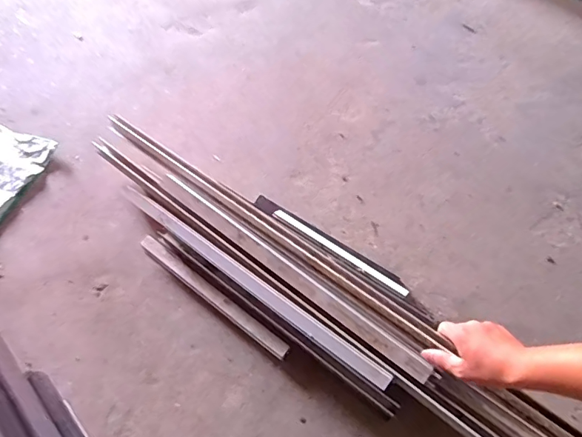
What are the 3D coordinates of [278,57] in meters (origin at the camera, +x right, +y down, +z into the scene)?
(-0.031, -0.382, 1.115)

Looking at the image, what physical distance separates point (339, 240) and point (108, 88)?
643 mm

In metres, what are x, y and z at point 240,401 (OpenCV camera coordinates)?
(-0.080, 0.290, 0.746)

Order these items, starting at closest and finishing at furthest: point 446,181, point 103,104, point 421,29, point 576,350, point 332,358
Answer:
point 576,350 < point 332,358 < point 446,181 < point 103,104 < point 421,29

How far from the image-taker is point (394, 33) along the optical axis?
115.2 centimetres

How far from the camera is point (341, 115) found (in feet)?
3.339

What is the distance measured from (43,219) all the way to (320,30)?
0.764 metres

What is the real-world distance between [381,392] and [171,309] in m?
0.373

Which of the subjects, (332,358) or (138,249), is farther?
(138,249)

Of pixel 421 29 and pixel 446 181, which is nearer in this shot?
pixel 446 181

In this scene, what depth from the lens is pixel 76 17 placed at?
1202 millimetres

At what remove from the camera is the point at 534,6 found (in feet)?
3.953

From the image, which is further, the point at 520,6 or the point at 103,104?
the point at 520,6

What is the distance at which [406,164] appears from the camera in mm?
958

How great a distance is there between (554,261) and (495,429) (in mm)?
328

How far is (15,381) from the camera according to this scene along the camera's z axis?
0.681 m

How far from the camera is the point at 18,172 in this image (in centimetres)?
95.9

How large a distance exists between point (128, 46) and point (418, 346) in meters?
0.953

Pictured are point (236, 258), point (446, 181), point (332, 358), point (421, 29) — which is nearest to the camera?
point (332, 358)

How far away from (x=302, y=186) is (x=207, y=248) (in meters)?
0.235

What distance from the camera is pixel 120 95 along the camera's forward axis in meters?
1.059

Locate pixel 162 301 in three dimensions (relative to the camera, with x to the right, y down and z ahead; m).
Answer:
(-0.224, 0.145, 0.819)

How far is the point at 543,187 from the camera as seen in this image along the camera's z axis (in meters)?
0.942
